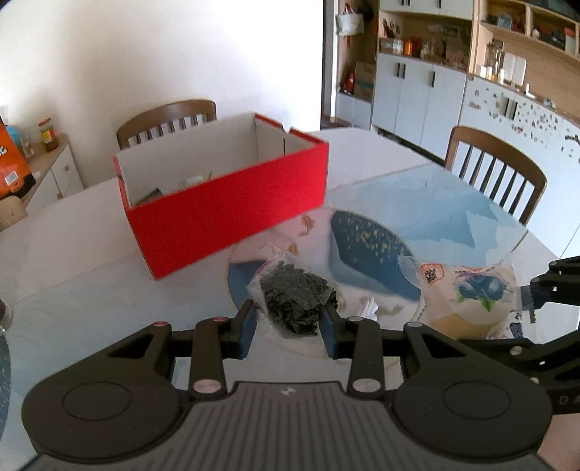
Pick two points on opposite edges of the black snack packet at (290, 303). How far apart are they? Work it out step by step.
True span ≈ 3.3 cm
Endpoints: (276, 322), (313, 274)
Span in pixels = √((313 − 276)² + (322 − 274)²) = 61 px
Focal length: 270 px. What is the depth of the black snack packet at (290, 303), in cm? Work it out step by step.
Depth = focal length × true span / span in pixels = 270 × 3.3 / 61 = 14.6 cm
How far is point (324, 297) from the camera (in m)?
0.132
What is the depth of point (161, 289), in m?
0.293
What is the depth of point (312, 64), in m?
1.176
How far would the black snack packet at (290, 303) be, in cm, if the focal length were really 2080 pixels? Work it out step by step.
Depth = focal length × true span / span in pixels = 2080 × 3.3 / 61 = 112.5 cm
